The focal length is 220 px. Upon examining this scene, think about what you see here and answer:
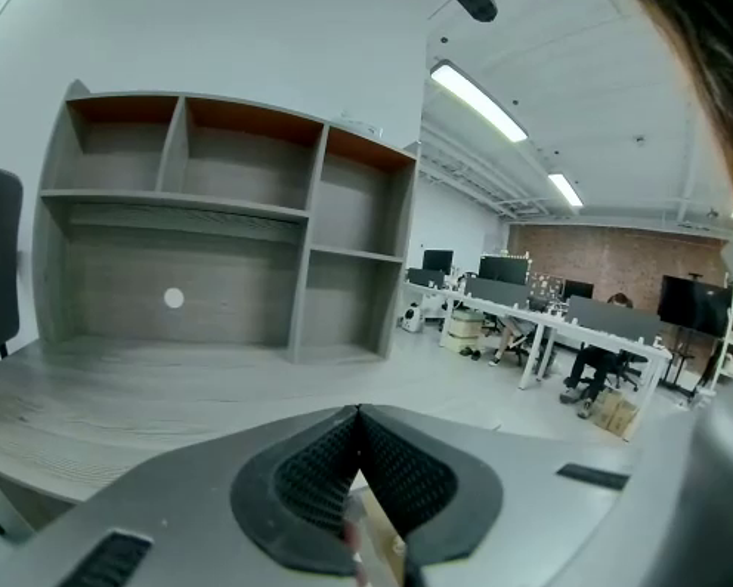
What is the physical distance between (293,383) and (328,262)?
0.336 metres

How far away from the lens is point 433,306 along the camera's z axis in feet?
13.513

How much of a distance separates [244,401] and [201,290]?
1.043ft

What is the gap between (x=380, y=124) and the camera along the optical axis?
1.952 feet

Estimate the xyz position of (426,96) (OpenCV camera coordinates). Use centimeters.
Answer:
(61.3, -193.7, 176.9)

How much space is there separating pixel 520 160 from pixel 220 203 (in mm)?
3752

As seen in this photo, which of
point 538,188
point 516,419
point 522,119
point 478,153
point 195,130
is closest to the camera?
point 195,130

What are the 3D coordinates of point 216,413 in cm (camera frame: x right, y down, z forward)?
(-22.8, 18.4, 27.5)

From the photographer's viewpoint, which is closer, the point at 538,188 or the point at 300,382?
the point at 300,382

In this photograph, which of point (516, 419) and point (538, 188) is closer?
point (516, 419)

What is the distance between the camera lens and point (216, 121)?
1.248 feet

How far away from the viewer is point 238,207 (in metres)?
0.387

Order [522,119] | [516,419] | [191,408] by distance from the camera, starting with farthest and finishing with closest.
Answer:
[522,119] > [516,419] > [191,408]

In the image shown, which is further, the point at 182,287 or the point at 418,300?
the point at 418,300

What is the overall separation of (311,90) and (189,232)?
498 millimetres

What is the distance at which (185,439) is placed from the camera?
0.206 m

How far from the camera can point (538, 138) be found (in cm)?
205.6

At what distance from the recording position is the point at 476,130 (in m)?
2.244

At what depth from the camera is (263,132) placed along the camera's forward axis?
0.446 meters

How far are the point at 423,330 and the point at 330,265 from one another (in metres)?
3.249

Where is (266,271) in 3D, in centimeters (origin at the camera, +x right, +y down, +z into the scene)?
(-25.6, -5.8, 54.0)

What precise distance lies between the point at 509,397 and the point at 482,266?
148.3 centimetres

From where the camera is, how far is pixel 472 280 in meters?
2.562
